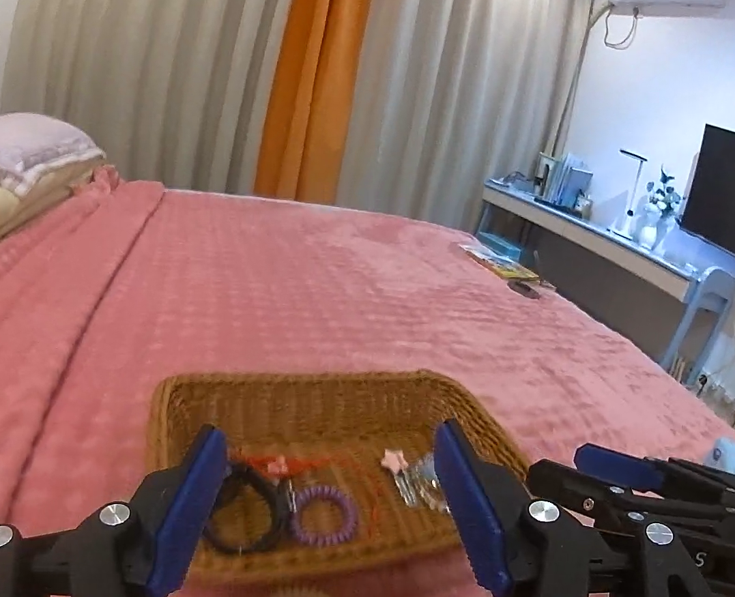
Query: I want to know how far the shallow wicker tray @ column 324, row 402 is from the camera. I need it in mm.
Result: 369 mm
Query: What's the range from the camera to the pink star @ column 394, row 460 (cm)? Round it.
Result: 34 cm
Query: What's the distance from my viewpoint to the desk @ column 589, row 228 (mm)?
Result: 1595 mm
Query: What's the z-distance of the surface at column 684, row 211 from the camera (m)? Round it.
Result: 1.54 m
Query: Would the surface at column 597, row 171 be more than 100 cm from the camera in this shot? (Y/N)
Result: Y
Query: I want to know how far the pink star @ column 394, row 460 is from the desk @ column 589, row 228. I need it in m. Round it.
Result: 1.62 m
